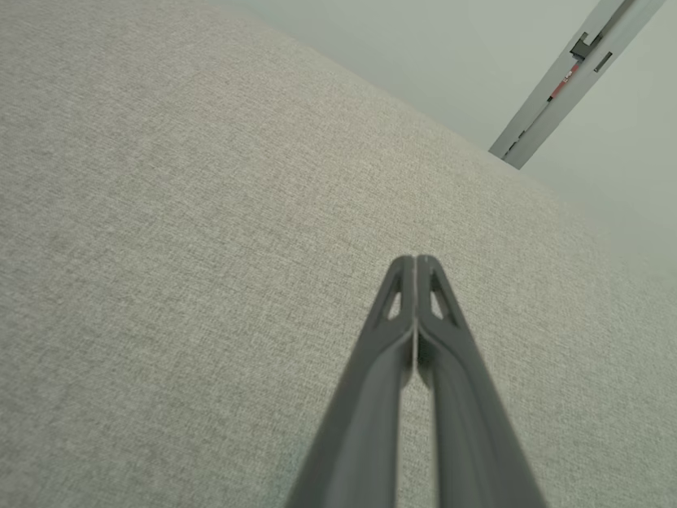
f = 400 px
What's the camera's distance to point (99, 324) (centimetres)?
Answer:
16
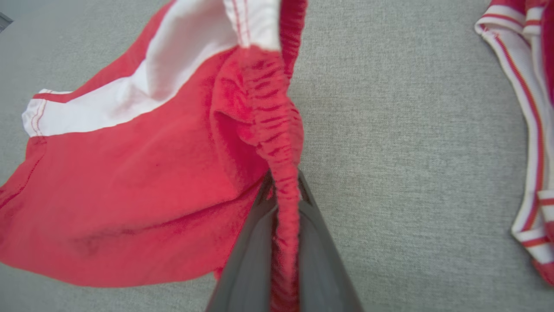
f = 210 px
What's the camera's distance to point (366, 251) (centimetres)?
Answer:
12
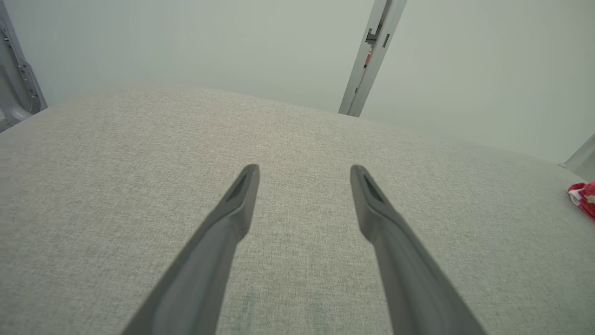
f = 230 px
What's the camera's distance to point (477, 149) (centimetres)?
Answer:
44
